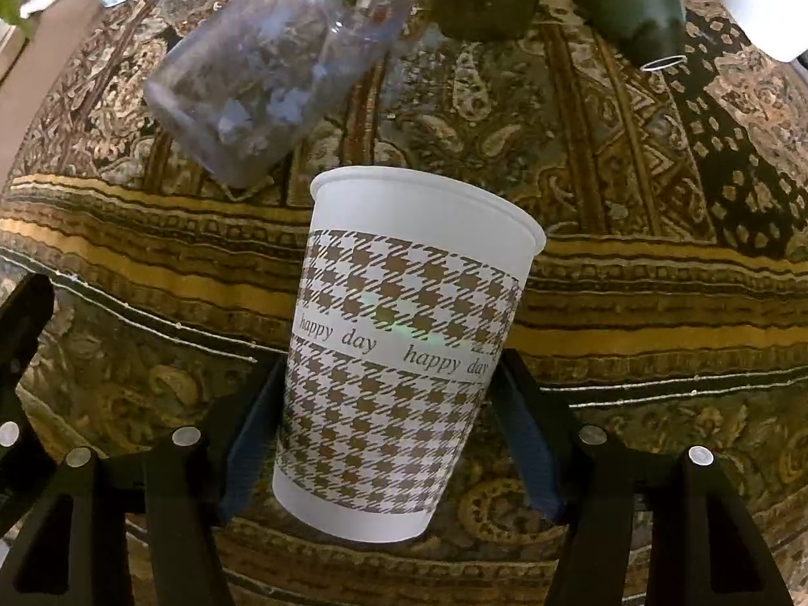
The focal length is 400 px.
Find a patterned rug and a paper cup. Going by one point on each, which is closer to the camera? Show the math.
Patterned rug: pixel (694, 302), depth ≈ 13.7 cm
Paper cup: pixel (415, 264), depth ≈ 8.6 cm
Compare the depths: 8.6 < 13.7
Closer to the camera: paper cup
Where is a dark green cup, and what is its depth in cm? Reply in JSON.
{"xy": [633, 0], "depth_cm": 14.6}
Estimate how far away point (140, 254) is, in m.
0.17
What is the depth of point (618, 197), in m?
0.16
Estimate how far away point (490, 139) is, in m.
0.17
